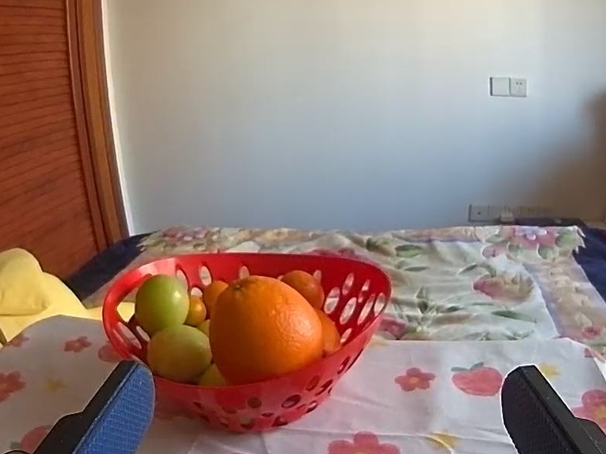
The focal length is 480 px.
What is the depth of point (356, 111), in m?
2.104
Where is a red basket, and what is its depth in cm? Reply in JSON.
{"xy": [355, 285], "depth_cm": 44.8}
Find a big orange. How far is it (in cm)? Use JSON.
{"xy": [265, 331], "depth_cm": 29.5}
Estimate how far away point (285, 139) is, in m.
2.196
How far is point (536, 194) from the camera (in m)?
2.118
